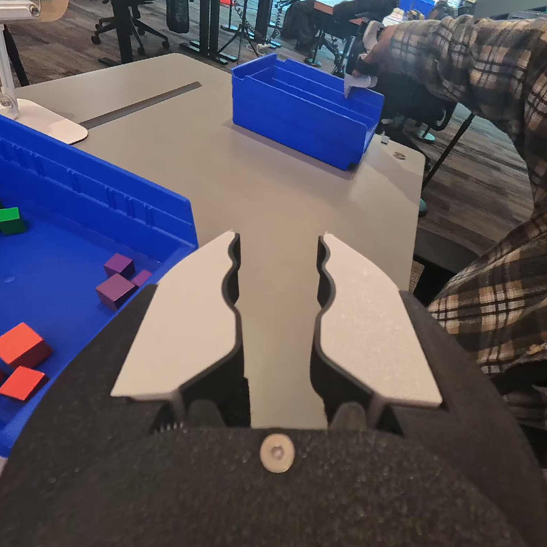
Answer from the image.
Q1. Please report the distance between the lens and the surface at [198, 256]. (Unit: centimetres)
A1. about 10.7 centimetres

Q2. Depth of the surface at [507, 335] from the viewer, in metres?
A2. about 0.293 metres

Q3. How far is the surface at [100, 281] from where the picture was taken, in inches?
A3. about 12.3 inches

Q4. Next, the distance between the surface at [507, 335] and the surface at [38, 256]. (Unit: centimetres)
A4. about 50.6 centimetres

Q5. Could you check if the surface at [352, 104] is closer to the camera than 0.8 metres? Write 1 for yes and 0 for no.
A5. 1

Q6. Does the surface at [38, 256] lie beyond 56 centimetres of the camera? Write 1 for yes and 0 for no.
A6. 0

